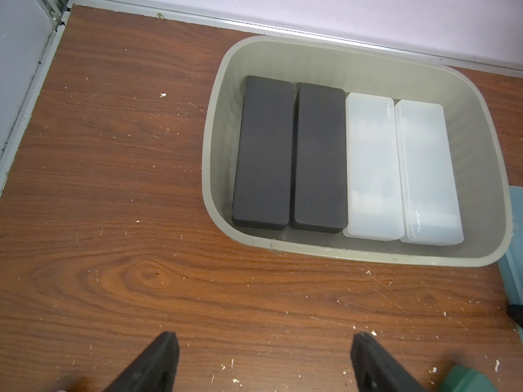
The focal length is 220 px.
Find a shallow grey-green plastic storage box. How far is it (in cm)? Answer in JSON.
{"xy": [363, 71], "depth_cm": 31.3}
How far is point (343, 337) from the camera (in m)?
0.260
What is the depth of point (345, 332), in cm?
26.2
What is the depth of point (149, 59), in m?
0.343
